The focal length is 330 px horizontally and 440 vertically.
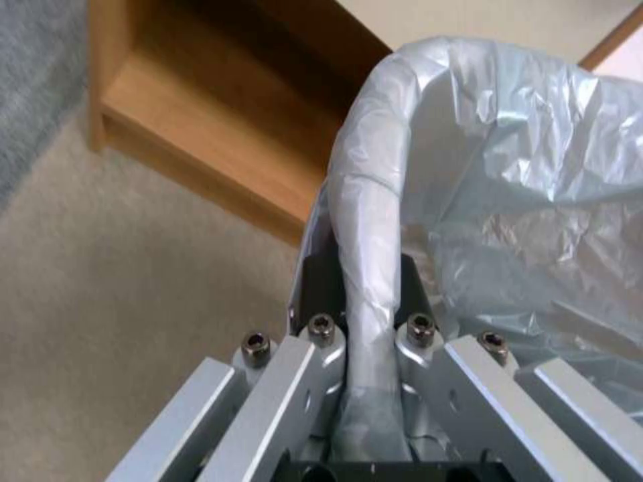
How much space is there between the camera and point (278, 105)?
49.2 cm

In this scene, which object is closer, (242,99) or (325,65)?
(242,99)

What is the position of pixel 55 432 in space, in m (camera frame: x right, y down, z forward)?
(-0.234, 0.126, 0.286)

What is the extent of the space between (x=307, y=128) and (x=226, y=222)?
16.6 cm

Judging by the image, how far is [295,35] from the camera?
580mm

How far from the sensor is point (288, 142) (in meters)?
0.48

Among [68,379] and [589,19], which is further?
[68,379]

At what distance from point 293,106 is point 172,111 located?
18.5cm

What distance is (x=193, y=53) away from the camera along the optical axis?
0.44 meters

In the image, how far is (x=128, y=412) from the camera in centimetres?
32.1

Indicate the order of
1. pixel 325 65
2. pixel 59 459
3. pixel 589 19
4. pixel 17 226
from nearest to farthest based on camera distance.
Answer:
pixel 589 19 < pixel 59 459 < pixel 17 226 < pixel 325 65

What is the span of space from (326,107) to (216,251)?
0.864 feet

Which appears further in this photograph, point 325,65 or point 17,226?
point 325,65

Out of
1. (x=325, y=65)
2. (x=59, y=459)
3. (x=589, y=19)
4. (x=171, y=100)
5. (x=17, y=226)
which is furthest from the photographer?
(x=325, y=65)

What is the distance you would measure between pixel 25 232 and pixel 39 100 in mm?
133

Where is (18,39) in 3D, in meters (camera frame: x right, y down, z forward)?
(-0.369, -0.185, 0.396)

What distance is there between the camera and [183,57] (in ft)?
1.41

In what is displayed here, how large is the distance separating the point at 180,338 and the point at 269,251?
15.2 cm

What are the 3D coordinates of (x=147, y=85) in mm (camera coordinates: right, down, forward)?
(-205, -138, 384)

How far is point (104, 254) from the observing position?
361 mm

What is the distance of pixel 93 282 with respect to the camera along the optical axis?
0.34 m

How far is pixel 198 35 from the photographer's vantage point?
456 millimetres

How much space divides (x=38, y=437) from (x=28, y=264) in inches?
4.98
